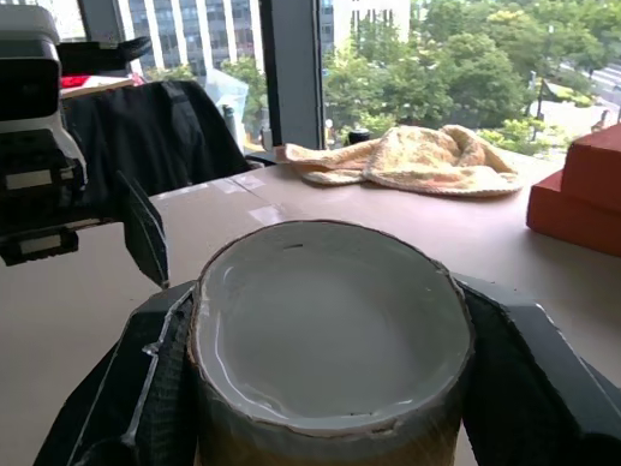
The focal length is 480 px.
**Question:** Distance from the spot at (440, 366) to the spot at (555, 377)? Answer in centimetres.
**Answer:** approx. 1.7cm

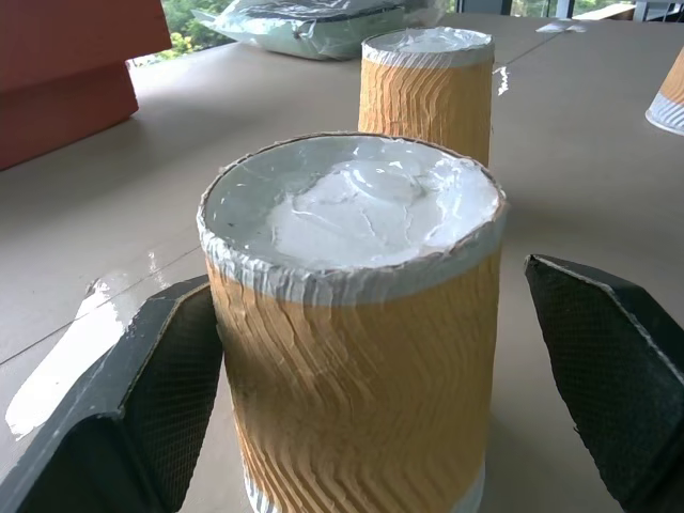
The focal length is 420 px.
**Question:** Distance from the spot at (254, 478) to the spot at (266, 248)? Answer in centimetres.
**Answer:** approx. 5.3cm

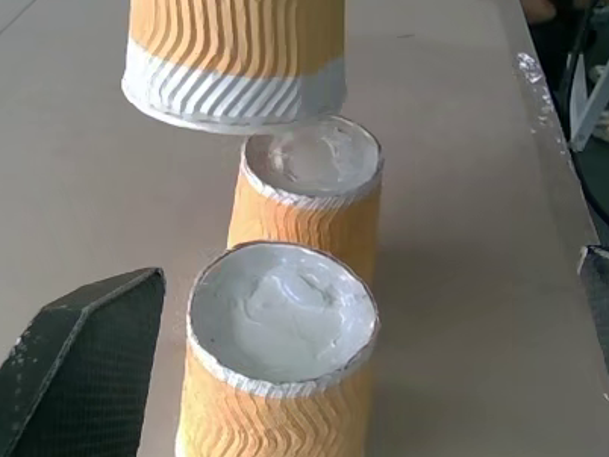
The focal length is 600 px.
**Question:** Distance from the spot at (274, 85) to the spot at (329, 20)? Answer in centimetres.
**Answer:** approx. 2.6cm

